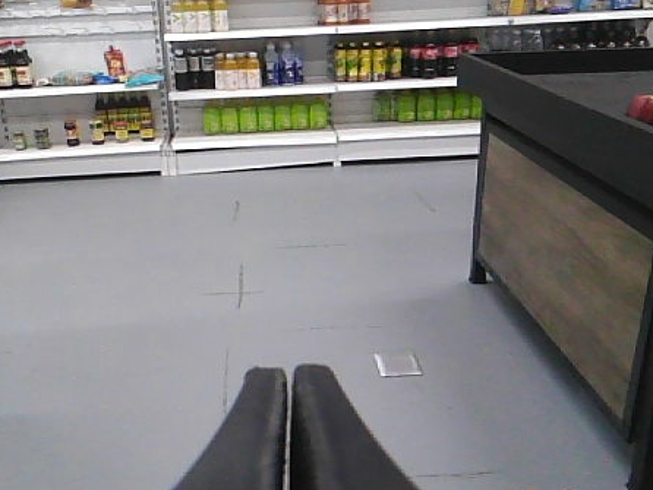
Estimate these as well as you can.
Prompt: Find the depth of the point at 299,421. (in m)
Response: Roughly 0.099 m from the viewpoint.

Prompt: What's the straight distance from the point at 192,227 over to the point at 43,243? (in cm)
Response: That's roughly 61.6 cm.

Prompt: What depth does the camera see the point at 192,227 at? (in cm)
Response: About 310.1 cm from the camera.

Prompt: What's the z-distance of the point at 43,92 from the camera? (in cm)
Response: It's about 369.4 cm away.

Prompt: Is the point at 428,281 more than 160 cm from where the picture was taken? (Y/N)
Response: Y

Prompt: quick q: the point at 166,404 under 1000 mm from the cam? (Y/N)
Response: N

